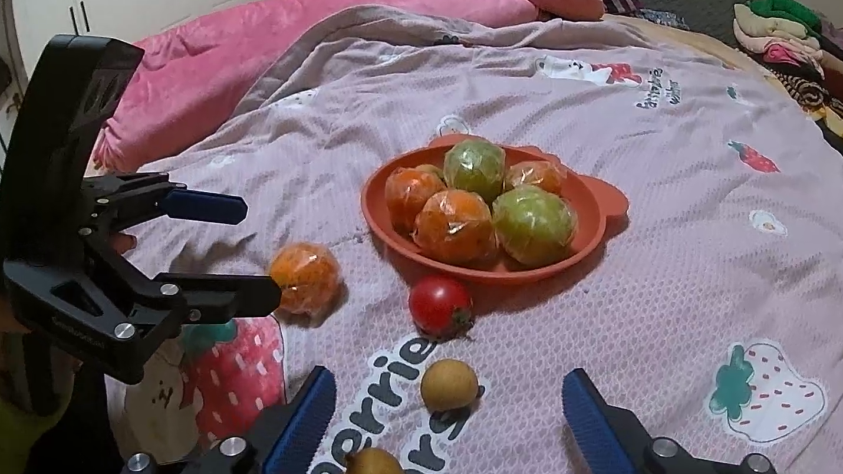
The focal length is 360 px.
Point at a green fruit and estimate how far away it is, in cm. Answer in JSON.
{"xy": [536, 226], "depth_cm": 17.6}
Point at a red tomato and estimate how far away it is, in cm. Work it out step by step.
Location: (441, 303)
Edges: (409, 307), (472, 307)
Span in pixels = 472 - 409 = 63 px
Physical span ≈ 3.0 cm
Distance from the camera = focal length * physical span / span in pixels = 360 * 3.0 / 63 = 17.1 cm
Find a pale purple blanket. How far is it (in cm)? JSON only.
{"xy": [752, 260], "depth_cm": 16.8}
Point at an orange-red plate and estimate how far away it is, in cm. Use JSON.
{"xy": [595, 199], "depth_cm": 20.6}
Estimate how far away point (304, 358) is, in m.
0.170
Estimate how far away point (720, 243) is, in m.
0.180
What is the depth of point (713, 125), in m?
0.306
